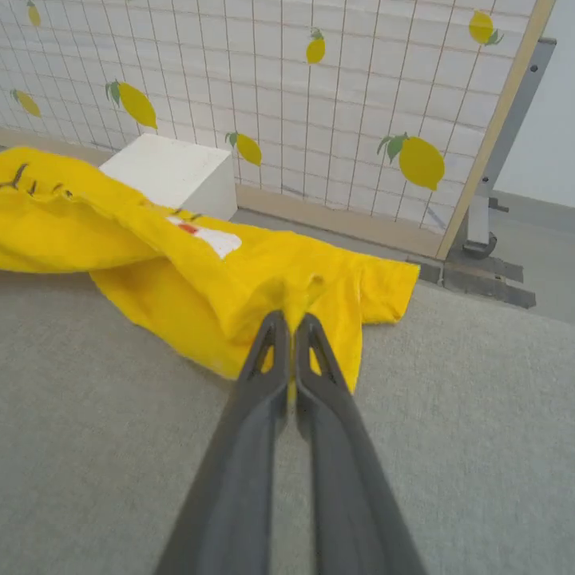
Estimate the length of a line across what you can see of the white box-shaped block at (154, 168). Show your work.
Physical size: about 25.9 cm
Endpoints: (110, 158), (234, 187)
Apparent size = sqrt((234 - 110)^2 + (187 - 158)^2) = 127 px
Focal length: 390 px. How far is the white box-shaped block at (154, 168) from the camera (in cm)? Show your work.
Depth = focal length * physical size / apparent size = 390 * 25.9 / 127 = 79.5 cm
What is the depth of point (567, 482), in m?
0.191
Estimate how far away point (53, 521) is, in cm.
17.3
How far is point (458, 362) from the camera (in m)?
0.240
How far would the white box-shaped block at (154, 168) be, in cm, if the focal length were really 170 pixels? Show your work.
Depth = focal length * physical size / apparent size = 170 * 25.9 / 127 = 34.7 cm
